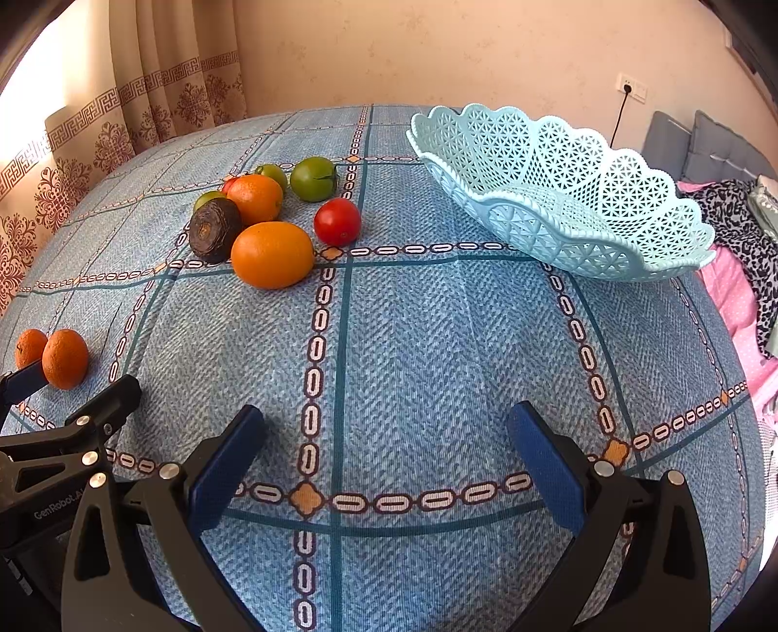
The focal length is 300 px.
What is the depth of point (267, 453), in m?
0.102
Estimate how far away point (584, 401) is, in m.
0.106
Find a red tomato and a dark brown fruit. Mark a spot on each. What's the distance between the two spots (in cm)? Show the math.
Red tomato: pixel (339, 220), depth ≈ 15.7 cm
Dark brown fruit: pixel (214, 224), depth ≈ 15.3 cm
Offset in the image plane ≈ 7.8 cm
Depth offset = 15.7 - 15.3 = 0.4 cm
Total distance = sqrt(offset in the image plane^2 + depth offset^2) = sqrt(7.8^2 + 0.4^2) = 7.8 cm
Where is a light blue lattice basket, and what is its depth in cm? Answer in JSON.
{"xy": [584, 207], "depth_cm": 19.1}
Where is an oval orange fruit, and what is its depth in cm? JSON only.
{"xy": [271, 253], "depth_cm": 13.3}
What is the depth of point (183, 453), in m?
0.097
